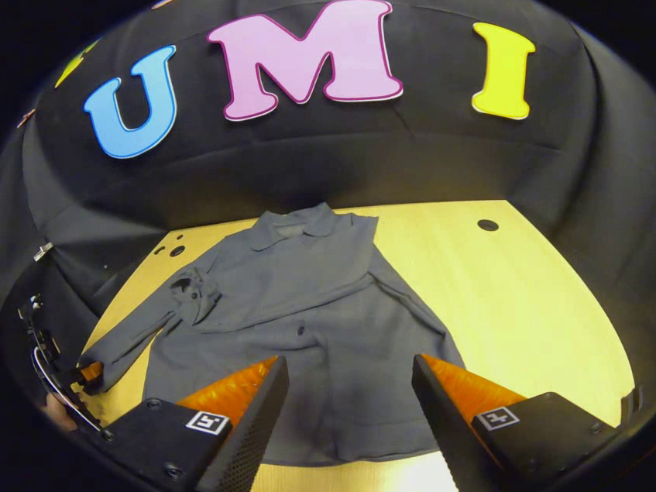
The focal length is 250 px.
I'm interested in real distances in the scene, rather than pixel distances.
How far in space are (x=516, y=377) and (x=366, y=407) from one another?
204 millimetres

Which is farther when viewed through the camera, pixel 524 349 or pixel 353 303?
pixel 353 303

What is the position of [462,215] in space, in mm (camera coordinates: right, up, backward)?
(344, 91, -567)

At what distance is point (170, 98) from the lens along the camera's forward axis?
366 mm

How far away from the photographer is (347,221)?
599mm

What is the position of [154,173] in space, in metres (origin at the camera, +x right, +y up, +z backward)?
(-0.478, 0.229, -0.533)

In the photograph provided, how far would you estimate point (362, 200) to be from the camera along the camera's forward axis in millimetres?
649

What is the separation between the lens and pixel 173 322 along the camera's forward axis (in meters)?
0.395

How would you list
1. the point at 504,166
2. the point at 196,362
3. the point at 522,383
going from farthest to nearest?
the point at 504,166, the point at 196,362, the point at 522,383

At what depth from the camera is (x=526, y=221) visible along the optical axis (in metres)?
0.494

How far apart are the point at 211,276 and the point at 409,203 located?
545 millimetres

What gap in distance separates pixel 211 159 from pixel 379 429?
667 millimetres

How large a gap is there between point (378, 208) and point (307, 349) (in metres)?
0.474

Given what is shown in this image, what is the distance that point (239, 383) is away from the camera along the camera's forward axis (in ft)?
0.336

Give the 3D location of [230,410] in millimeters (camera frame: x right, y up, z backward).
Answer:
(-43, -78, -77)

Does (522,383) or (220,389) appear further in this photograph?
(522,383)

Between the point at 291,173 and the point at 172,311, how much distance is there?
1.450 feet

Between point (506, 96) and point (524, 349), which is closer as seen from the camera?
point (524, 349)

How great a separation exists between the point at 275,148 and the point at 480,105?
0.470m

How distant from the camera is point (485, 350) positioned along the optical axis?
26.5 centimetres

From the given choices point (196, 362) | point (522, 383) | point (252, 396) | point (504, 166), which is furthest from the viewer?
point (504, 166)

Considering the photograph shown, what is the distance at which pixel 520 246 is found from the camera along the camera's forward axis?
425 mm

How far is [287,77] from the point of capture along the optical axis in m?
0.361
